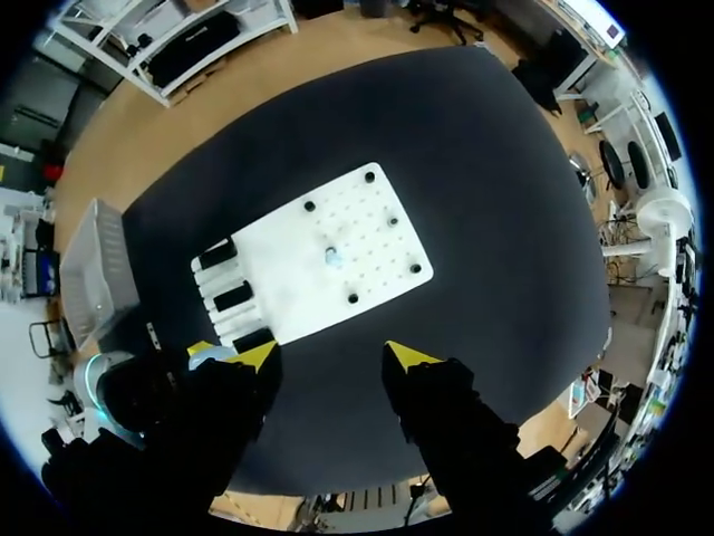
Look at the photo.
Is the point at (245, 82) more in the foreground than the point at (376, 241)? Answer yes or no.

no

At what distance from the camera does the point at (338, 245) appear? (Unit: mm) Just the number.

281

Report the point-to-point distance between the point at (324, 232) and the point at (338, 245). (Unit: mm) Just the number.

23

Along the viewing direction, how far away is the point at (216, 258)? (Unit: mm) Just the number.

276

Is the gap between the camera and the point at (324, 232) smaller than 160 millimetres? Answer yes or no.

no

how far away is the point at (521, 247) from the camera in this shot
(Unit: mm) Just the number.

261

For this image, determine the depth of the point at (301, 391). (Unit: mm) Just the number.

286

